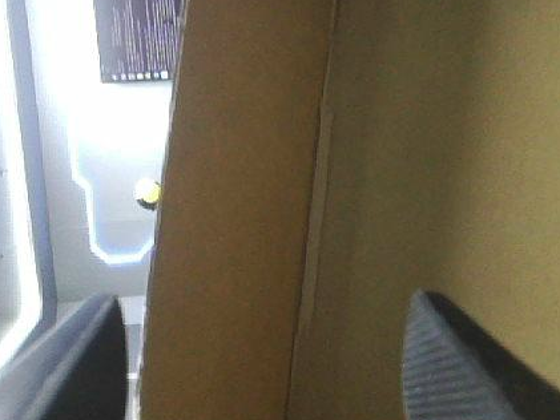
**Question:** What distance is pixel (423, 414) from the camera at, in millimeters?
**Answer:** 110

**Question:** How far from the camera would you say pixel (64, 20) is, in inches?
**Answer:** 184.1

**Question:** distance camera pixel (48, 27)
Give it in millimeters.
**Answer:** 4683

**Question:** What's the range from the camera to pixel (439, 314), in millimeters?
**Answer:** 107

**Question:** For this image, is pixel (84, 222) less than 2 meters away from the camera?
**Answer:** Nope.

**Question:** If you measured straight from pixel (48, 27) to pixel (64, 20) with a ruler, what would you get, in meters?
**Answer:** 0.126

